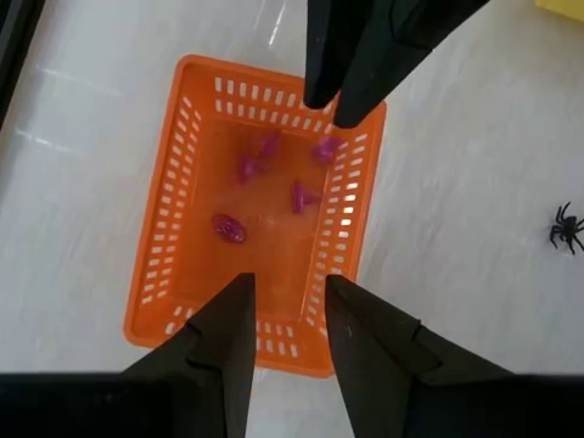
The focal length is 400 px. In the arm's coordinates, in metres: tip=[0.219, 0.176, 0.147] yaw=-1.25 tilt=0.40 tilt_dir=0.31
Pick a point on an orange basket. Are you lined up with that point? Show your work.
Orange basket: pixel (235, 102)
Going straight down, the gripper lands at: (272, 265)
Offset right in the image ≈ -0.022 m
Offset up in the image ≈ 0.099 m
Image right, in the arm's axes = (cos(yaw), sin(yaw)) = (cos(-1.25), sin(-1.25)) = (0.315, -0.949)
Image up, in the arm's axes = (-sin(yaw), cos(yaw)) = (0.949, 0.315)
Move = offset right × image right + offset up × image up = -0.022 × (0.315, -0.949) + 0.099 × (0.949, 0.315) = (0.087, 0.052) m
New position = tip + move = (0.219, 0.176) + (0.087, 0.052) = (0.306, 0.228) m
Length of the move = √(0.087² + 0.052²) = 0.101 m
Lined up (within 0.02 m)? 0.101 ≥ 0.02, so no
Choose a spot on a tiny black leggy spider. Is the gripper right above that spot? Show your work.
Tiny black leggy spider: pixel (567, 226)
Going straight down, the gripper lands at: (272, 265)
Offset right in the image ≈ 0.204 m
Offset up in the image ≈ 0.025 m
Image right, in the arm's axes = (cos(yaw), sin(yaw)) = (cos(-1.25), sin(-1.25)) = (0.315, -0.949)
Image up, in the arm's axes = (-sin(yaw), cos(yaw)) = (0.949, 0.315)
Move = offset right × image right + offset up × image up = 0.204 × (0.315, -0.949) + 0.025 × (0.949, 0.315) = (0.088, -0.186) m
New position = tip + move = (0.219, 0.176) + (0.088, -0.186) = (0.307, -0.010) m
Length of the move = √(0.088² + (-0.186)²) = 0.206 m
Lined up (within 0.02 m)? 0.206 ≥ 0.02, so no
